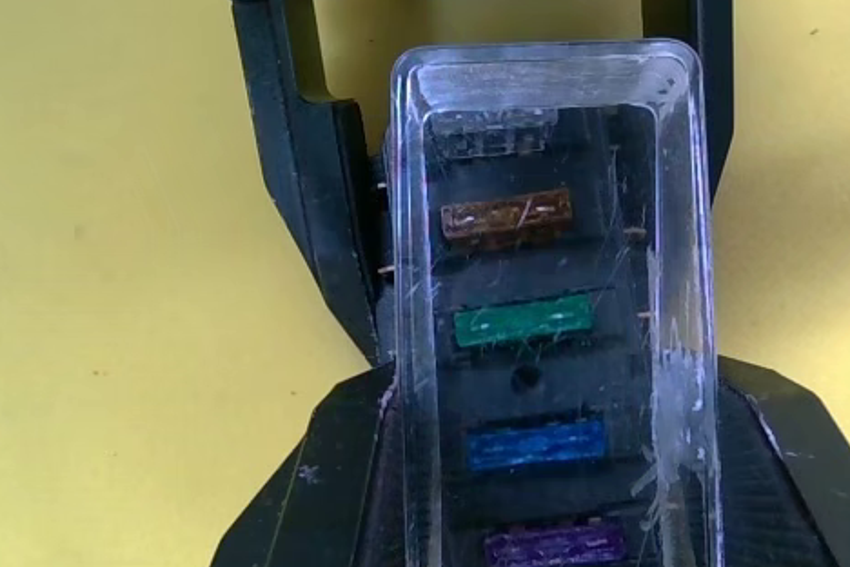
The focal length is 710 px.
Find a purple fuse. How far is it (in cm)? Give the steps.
Pixel: (540, 549)
Opposite edges: (485, 555), (624, 539)
Apparent size = sqrt((624 - 485)**2 + (555 - 539)**2) = 140 px
Actual size ~ 1.8 cm
Distance = focal length * actual size / apparent size = 710 * 1.8 / 140 = 9.1 cm
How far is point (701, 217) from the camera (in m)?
0.090
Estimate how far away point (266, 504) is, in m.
0.067
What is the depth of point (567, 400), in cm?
9.6
